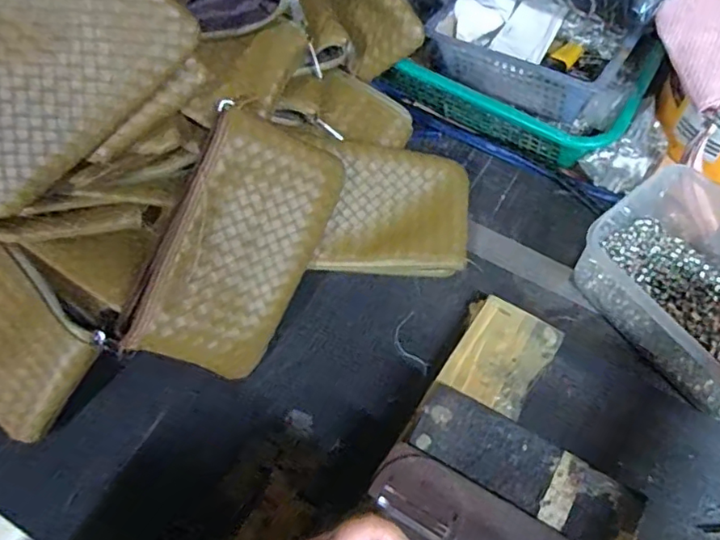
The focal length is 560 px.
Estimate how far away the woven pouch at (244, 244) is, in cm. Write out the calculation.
Opposite edges: (291, 132), (179, 361)
Real span: about 20.2 cm
Span in the image = sqrt((291 - 179)^2 + (361 - 132)^2) = 255 px
Distance from the camera = focal length * real span / span in the image = 560 * 20.2 / 255 = 44.4 cm
